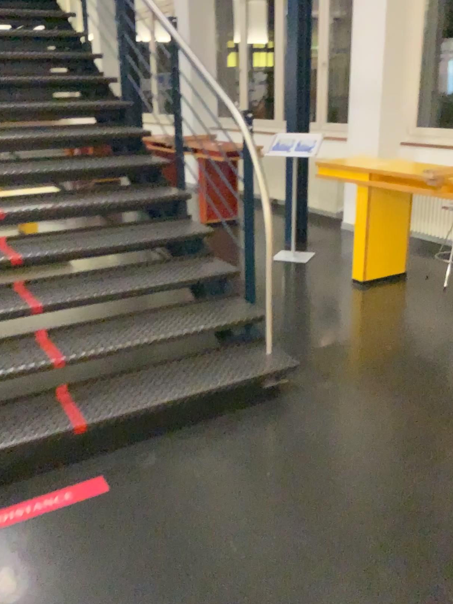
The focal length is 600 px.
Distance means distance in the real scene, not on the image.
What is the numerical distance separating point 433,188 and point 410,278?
96 centimetres

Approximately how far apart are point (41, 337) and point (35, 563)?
3.52 feet

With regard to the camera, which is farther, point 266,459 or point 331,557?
point 266,459

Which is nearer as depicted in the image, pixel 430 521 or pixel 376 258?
pixel 430 521

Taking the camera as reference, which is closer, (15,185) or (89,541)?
(89,541)

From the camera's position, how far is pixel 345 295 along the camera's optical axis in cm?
441

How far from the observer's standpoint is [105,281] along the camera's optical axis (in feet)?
10.5

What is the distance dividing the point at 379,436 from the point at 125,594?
1285mm

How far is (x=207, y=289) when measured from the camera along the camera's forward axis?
11.9 feet

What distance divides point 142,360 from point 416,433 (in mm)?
1391

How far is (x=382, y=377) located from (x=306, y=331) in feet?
2.21

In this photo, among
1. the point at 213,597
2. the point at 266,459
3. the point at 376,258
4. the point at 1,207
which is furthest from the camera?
the point at 376,258

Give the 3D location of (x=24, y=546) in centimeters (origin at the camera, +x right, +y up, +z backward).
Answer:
(-68, -82, -205)

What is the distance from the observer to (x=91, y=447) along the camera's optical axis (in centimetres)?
261

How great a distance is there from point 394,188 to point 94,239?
6.88 feet

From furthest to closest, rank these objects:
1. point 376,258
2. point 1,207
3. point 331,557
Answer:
point 376,258, point 1,207, point 331,557

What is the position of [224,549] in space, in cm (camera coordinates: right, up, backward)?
(-1, -82, -201)

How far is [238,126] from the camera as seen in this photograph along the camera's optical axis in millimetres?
3095

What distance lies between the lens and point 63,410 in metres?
2.54

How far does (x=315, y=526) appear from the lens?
210cm

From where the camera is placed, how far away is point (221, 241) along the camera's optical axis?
3593 millimetres

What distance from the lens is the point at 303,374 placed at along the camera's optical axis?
321 centimetres

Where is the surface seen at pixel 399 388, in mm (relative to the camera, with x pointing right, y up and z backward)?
(872, -435, -3040)
